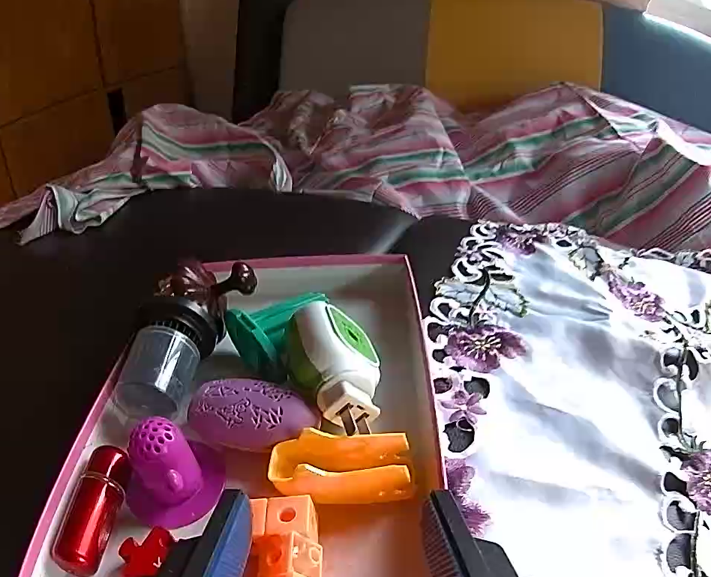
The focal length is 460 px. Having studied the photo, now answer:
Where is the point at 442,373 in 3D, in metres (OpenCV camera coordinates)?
(0.057, 0.054, 0.293)

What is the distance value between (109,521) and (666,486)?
12.40 inches

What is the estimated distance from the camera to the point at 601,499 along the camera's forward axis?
20.9 cm

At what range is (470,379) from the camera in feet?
0.944

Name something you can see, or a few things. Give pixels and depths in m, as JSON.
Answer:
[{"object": "pink-rimmed box", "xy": [390, 347], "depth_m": 0.310}, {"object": "orange clip", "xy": [343, 464], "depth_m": 0.206}, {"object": "red cylinder", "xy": [89, 511], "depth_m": 0.177}, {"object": "orange cube block", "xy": [288, 566], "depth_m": 0.154}]

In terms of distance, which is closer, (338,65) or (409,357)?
(409,357)

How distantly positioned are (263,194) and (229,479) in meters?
0.453

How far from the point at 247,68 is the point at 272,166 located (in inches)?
27.47

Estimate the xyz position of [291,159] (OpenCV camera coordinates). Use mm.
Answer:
(-112, -236, 806)

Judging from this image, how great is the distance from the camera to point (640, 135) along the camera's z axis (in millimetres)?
627

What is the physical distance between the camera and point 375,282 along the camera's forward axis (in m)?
0.364

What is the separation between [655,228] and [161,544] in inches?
26.06

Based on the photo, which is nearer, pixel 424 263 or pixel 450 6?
pixel 424 263

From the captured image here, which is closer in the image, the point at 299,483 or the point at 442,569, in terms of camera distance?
the point at 442,569

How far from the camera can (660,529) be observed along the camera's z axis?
0.188m

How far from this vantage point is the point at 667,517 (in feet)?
0.638

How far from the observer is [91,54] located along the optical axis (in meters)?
1.031

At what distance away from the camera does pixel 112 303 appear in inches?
15.46
